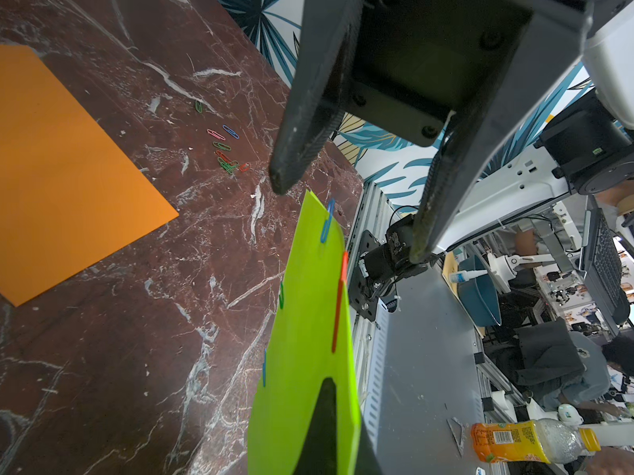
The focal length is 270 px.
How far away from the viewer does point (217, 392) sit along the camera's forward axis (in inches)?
10.92

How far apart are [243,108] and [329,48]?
1.518 ft

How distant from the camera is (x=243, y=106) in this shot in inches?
19.74

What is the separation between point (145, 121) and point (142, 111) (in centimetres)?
1.4

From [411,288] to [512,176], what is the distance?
36.4 centimetres

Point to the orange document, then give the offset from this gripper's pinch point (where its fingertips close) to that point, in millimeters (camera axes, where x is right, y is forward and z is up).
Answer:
(38, 165), offset (-257, 163, 111)

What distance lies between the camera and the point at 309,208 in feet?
0.474

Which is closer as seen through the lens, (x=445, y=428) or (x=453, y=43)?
(x=453, y=43)

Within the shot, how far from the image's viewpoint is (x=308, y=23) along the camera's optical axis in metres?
0.088

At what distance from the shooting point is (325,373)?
0.088 metres

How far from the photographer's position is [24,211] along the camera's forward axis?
239 mm

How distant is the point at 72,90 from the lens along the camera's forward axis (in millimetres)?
308

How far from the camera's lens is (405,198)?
30.71 inches

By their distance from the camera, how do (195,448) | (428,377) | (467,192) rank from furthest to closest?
1. (428,377)
2. (195,448)
3. (467,192)

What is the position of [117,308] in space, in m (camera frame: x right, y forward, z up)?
(-0.178, 0.253, -0.060)

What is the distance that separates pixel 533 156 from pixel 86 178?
51.7cm

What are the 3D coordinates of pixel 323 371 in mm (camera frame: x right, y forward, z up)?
(2, 91, -43)

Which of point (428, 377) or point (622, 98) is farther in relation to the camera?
point (428, 377)
